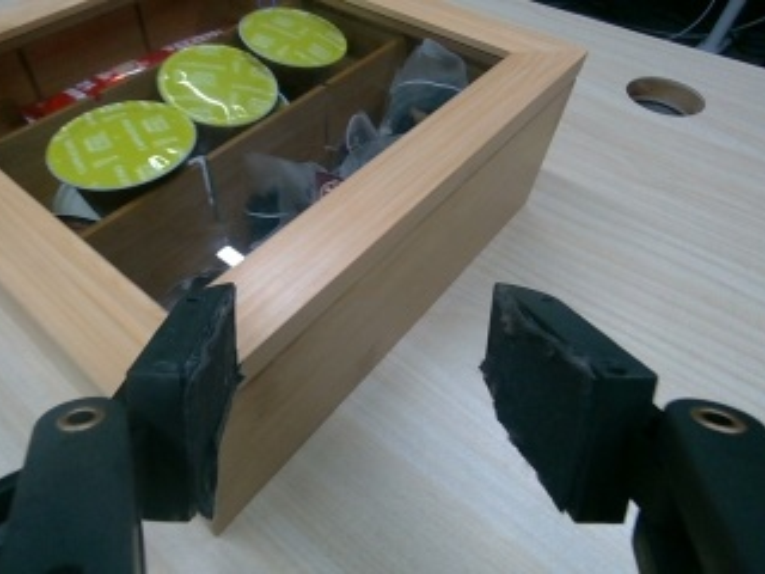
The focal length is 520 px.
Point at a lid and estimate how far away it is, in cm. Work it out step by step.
Position in the image: (125, 142)
Endpoints: (51, 168), (192, 122)
Apparent size = √((192 - 51)² + (168 - 122)²) = 148 px
Physical size ≈ 5.2 cm
Depth = focal length × physical size / apparent size = 520 × 5.2 / 148 = 18.3 cm
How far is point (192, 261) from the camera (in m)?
0.214
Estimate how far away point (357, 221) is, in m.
0.155
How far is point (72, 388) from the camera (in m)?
0.216
